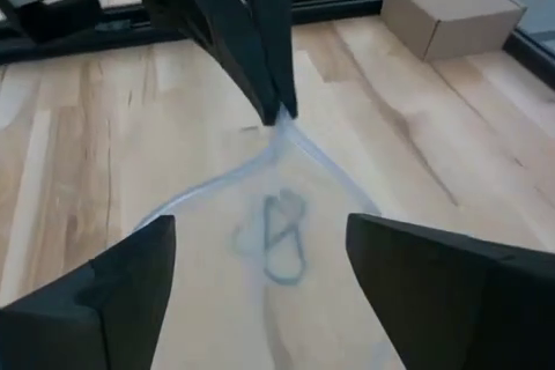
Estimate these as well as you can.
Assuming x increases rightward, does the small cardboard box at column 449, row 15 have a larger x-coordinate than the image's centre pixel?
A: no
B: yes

B

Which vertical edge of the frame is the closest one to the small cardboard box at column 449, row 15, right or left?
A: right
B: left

A

